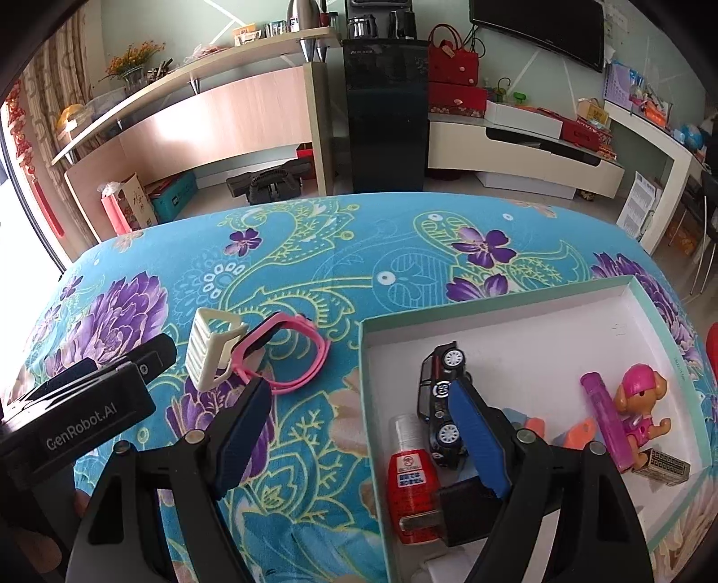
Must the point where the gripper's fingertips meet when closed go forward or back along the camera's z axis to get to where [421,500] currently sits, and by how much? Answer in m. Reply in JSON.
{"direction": "back", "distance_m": 0.021}

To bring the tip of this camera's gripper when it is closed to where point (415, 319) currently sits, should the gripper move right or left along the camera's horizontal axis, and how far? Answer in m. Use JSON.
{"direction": "right", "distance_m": 0.036}

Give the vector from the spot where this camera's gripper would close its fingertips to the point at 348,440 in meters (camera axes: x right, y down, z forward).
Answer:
(-0.006, 0.043, 0.023)

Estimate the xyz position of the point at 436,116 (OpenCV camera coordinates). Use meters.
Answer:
(0.345, -0.842, 0.959)

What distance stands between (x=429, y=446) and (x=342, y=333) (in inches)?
4.09

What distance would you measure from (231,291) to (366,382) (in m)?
0.151

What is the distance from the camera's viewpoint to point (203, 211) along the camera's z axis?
121.1cm

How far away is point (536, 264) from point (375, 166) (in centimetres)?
101.1

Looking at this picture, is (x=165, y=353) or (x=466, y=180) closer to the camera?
(x=165, y=353)

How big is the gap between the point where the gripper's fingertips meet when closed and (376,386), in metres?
0.044

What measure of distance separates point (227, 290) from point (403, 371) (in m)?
0.168

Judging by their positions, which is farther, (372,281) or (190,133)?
(190,133)

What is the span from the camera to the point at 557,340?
0.575 feet

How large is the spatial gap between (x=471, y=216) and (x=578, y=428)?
0.236 metres

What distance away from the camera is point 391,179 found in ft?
3.616

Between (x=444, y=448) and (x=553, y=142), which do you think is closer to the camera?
(x=444, y=448)

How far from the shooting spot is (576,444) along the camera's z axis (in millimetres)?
108

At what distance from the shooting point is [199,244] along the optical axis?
0.278 meters

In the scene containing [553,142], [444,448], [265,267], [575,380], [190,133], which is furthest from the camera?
[190,133]

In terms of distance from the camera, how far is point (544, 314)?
0.190 metres

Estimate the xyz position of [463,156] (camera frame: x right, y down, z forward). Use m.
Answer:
(0.471, -0.677, 1.025)

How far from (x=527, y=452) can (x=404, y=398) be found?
106mm

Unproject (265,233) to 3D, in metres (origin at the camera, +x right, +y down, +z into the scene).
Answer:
(-0.097, -0.079, 0.273)

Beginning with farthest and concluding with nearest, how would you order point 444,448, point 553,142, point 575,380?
point 553,142 > point 575,380 > point 444,448

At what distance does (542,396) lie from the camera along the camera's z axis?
151mm

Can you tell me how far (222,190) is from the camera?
133.8cm

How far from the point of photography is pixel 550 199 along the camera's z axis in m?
1.168
